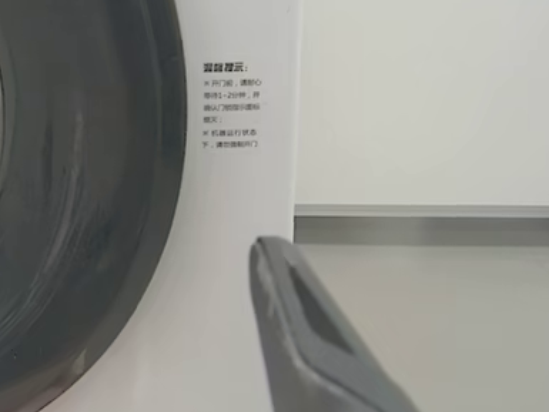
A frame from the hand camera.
> Give the depth of the point at (208, 0) relative to the camera. Give it in m. Roughly is fine.
0.35
> Report the depth value at the point at (126, 331). Give it in m. Roughly is fine.
0.42
> From the camera, how far is the point at (64, 388)? Give it in m. Roughly is fine.
0.41
> Given the point at (538, 14) and the point at (208, 74), return the one farther from the camera.
point at (538, 14)
> depth from camera for the point at (224, 34)
Give it in m. Roughly is fine.
0.36
